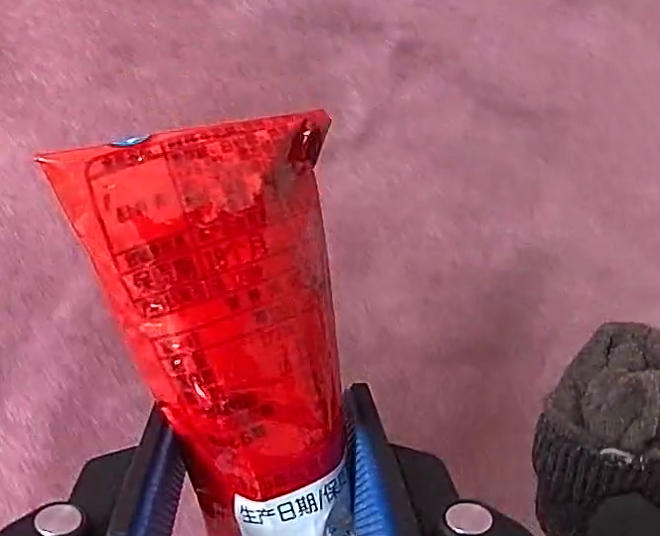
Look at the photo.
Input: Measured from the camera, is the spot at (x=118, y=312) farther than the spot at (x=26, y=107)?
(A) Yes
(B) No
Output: B
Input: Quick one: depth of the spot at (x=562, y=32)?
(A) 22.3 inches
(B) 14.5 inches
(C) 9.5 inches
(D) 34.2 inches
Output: C
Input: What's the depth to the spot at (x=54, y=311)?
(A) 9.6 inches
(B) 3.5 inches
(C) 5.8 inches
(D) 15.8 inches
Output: C
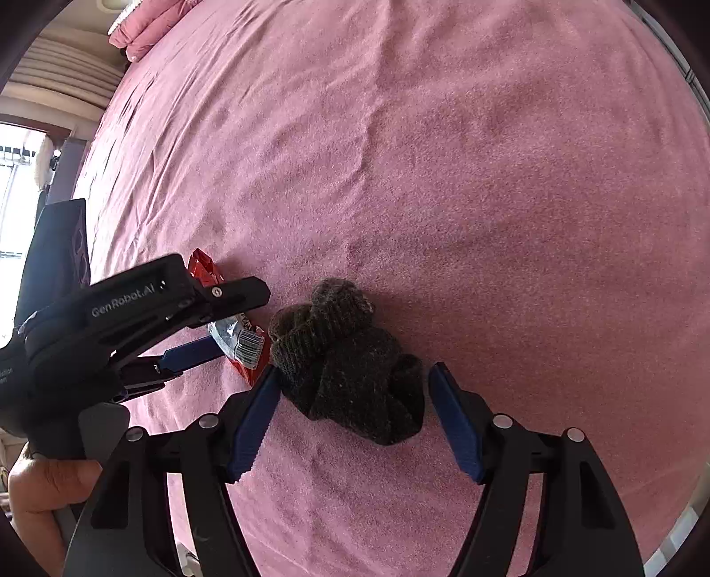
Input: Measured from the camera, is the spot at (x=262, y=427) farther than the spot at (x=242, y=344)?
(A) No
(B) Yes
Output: A
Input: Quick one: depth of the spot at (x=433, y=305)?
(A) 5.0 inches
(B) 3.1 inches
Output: A
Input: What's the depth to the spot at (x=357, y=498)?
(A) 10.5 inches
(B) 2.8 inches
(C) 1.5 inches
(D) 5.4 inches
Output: D
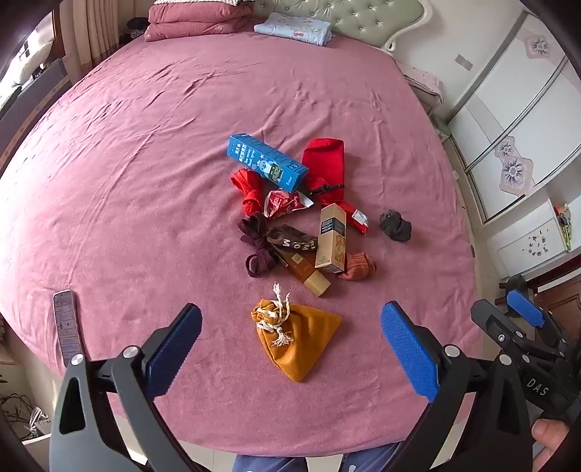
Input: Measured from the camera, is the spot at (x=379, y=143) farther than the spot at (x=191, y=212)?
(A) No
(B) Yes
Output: B
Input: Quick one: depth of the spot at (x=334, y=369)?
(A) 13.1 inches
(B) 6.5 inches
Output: A
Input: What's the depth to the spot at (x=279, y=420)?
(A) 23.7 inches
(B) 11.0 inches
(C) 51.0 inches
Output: B
